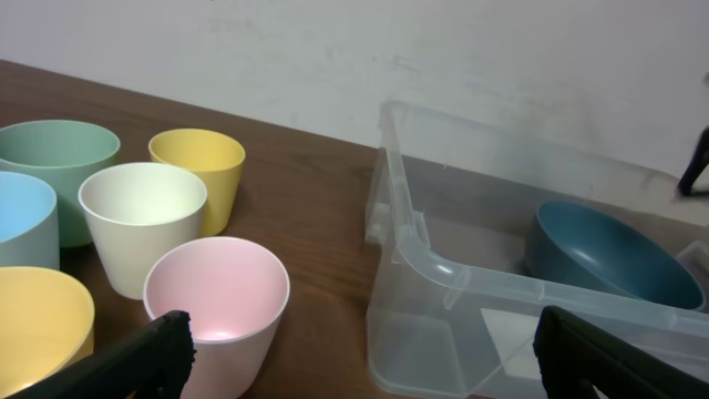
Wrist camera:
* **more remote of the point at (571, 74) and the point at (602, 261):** The point at (571, 74).
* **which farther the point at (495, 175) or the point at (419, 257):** The point at (495, 175).
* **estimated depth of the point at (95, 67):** 21.6 inches.
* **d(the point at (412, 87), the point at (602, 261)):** 13.8 inches.
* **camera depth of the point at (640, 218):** 17.8 inches.
